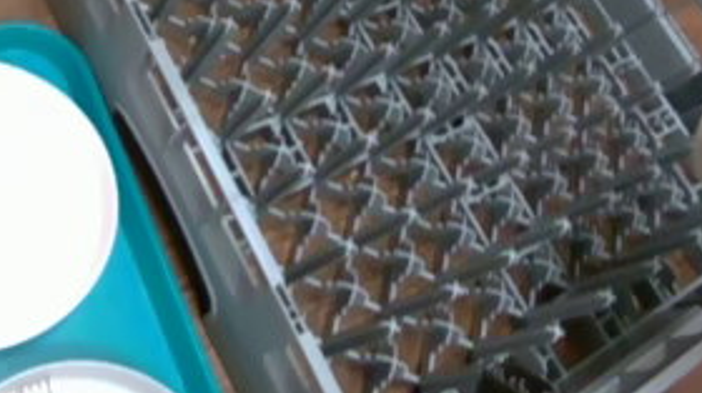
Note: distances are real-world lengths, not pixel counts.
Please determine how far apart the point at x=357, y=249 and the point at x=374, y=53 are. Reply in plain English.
Around 15.4cm.
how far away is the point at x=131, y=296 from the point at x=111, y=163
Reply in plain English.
8.7cm or so.
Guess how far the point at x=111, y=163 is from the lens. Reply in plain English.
51.8cm or so.
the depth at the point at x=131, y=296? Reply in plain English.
It's about 51.8cm away.
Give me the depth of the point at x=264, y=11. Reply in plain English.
It's about 61.5cm away.
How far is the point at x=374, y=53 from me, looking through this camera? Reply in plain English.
That's 63.9cm.
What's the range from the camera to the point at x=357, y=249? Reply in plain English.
59.7cm from the camera.
